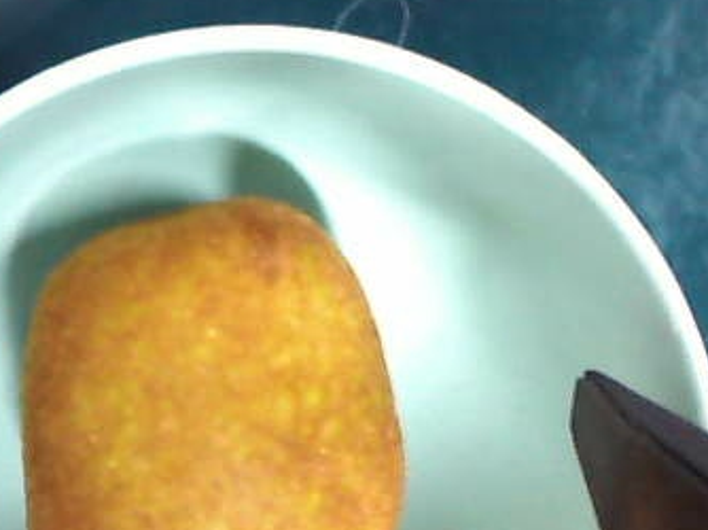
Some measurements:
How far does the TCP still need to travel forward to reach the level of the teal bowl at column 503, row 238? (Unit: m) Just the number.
0.040
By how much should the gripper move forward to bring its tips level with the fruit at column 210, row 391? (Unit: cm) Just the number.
0.7
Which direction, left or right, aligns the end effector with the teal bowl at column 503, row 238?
right
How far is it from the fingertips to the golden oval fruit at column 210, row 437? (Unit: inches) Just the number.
0.4
